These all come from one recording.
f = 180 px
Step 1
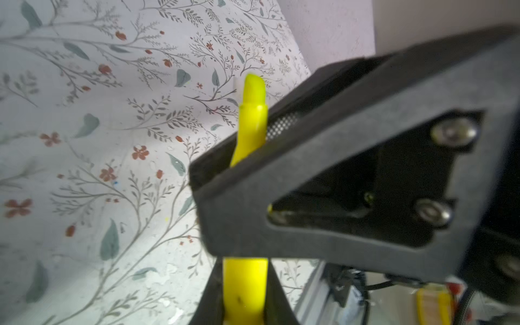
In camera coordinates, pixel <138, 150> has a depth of 7.8 inches.
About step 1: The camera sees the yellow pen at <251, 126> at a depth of 2.2 inches.
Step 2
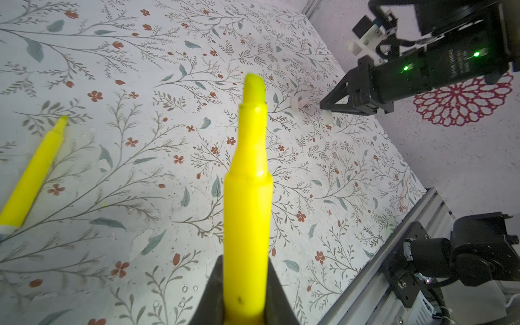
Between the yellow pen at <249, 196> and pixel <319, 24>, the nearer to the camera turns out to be the yellow pen at <249, 196>.
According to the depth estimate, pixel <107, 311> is 6.7 inches from the camera.
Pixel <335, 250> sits 12.1 inches from the camera.
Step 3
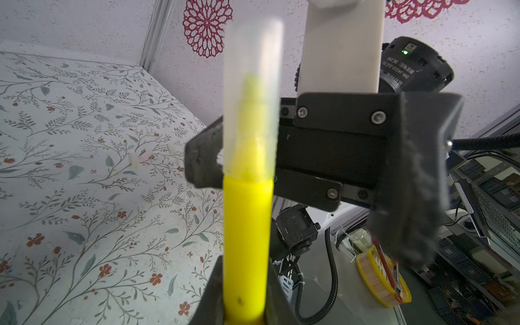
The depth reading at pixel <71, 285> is 9.4 inches.
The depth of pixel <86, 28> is 21.7 inches.
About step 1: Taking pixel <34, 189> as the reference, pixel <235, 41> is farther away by 8.7 inches.
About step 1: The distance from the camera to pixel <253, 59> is 15.3 inches.
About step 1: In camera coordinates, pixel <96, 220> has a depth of 6.3 inches.
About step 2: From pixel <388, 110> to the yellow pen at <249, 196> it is 14.4 inches.
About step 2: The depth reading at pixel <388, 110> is 12.2 inches.
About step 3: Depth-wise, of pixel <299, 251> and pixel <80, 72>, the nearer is pixel <299, 251>.
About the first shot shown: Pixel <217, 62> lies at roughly 12.4 inches from the camera.
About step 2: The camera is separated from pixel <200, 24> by 16.2 inches.
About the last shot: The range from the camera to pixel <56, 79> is 17.8 inches.
